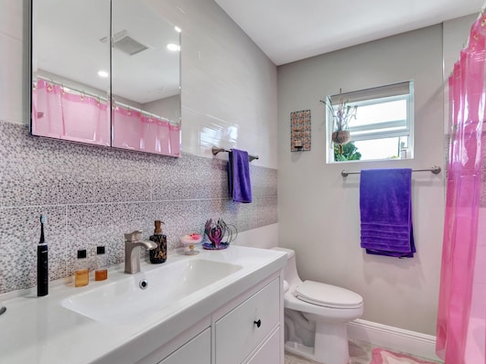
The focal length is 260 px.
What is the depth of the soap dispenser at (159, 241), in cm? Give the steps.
Edge pixels: (158, 219), (158, 263)
Actual size ≈ 20.0 cm
Apparent size = 263 − 219 = 44 px
Distance from the camera = focal length × actual size ÷ apparent size = 260 × 20.0 ÷ 44 = 118.2 cm
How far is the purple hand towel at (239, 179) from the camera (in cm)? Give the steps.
Edge pixels: (239, 149), (241, 203)
Actual size ≈ 36.2 cm
Apparent size = √((241 − 239)² + (203 − 149)²) = 54 px
Distance from the camera = focal length × actual size ÷ apparent size = 260 × 36.2 ÷ 54 = 174.3 cm
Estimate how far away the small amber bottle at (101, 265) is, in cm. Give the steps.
Edge pixels: (101, 245), (101, 281)
Actual size ≈ 13.3 cm
Apparent size = 281 − 245 = 36 px
Distance from the camera = focal length × actual size ÷ apparent size = 260 × 13.3 ÷ 36 = 96.1 cm
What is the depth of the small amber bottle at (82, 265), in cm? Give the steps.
Edge pixels: (81, 249), (81, 286)
Actual size ≈ 13.0 cm
Apparent size = 286 − 249 = 37 px
Distance from the camera = focal length × actual size ÷ apparent size = 260 × 13.0 ÷ 37 = 91.4 cm
